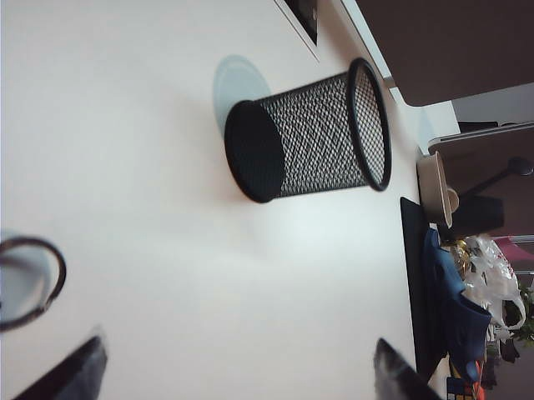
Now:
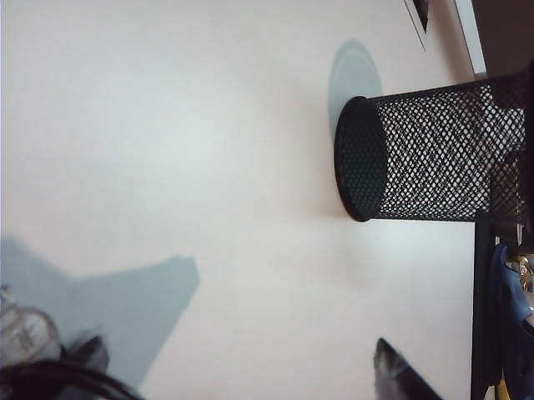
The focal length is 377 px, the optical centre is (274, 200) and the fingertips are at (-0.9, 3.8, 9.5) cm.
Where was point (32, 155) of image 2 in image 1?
out of view
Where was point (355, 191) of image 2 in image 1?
[252, 177]
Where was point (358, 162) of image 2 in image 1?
[248, 153]
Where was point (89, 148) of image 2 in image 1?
out of view
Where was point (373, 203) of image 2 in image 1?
[272, 186]
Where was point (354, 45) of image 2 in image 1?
[236, 59]
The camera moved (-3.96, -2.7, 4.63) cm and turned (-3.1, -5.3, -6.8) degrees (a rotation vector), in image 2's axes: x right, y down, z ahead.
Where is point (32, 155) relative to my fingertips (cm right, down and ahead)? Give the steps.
In image 1: out of view, so can't triangulate
Depth by eye: about 9.2 cm
Right of the camera = (x - centre x) * depth / focal length = (32 - 274) * 9.2 / 377 = -5.9 cm
Down from the camera = (y - centre y) * depth / focal length = (155 - 200) * 9.2 / 377 = -1.1 cm
From the fingertips = (right, down, depth) - fingertips = (-5.9, -1.1, 9.2) - (-0.9, 3.8, 9.5) = (-5.0, -4.9, -0.3) cm
Between the fingers? no
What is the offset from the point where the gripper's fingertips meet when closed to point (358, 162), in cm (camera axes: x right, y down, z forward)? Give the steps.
In image 1: (248, 153)
Lens distortion: small
Corrected for the turn = (248, 153) rotated by (3.1, 5.3, 6.8) degrees = (290, 132)
Disparity in x = 290 - 358 = -68 px
Pixels from centre = 290 - 274 = 16 px
Depth = (focal length * move right - pixels from centre * move ahead) / disparity = (377 * (-3.96) - 16 * 4.63) / (-68) = (-1492.92 - 74.08) / (-68) = -1567 / (-68) = 23.0 cm
Right of the camera = (x - centre x) * depth / focal length = (358 - 274) * 23.0 / 377 = 5.1 cm
Down from the camera = (y - centre y) * depth / focal length = (162 - 200) * 23.0 / 377 = -2.3 cm
From the fingertips = (right, down, depth) - fingertips = (5.1, -2.3, 23.0) - (-0.9, 3.8, 9.5) = (6.0, -6.1, 13.5) cm
Between the fingers? no
